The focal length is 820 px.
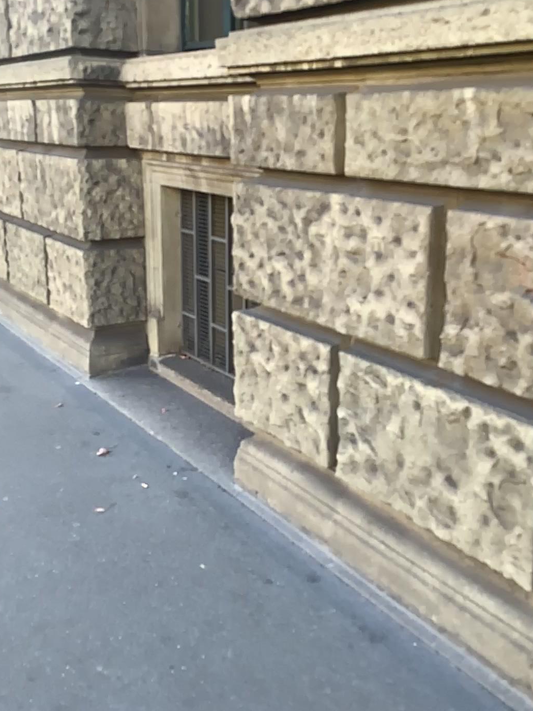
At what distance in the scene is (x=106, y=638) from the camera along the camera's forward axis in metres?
2.48

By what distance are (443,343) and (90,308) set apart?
288cm

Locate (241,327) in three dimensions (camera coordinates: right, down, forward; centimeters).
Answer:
(-9, -11, 317)

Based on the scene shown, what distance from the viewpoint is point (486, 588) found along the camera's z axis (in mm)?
2275

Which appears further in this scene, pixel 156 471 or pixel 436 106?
pixel 156 471

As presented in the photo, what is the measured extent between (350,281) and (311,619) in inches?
41.2

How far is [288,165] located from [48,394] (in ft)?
7.77

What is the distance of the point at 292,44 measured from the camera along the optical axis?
8.58ft

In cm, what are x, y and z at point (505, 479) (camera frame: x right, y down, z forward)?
(63, 33, 215)

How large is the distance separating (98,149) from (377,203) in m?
2.53

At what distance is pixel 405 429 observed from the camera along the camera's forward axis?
2456 mm

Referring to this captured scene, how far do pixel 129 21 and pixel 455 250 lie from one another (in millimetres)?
2978

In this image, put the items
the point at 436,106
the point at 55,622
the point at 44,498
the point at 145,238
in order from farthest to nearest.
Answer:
1. the point at 145,238
2. the point at 44,498
3. the point at 55,622
4. the point at 436,106

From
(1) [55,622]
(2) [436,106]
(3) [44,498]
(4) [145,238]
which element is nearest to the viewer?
(2) [436,106]

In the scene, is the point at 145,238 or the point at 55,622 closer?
the point at 55,622

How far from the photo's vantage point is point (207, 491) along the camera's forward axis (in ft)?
11.1

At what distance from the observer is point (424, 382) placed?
236cm

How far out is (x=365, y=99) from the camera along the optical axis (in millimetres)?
2393

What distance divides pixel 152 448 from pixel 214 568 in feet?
3.49

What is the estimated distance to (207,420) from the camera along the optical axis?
406 centimetres

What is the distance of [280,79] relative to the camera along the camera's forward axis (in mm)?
2796

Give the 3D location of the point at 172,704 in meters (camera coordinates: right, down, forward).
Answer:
(-0.24, 0.91, 2.21)

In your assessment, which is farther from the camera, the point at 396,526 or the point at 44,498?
the point at 44,498
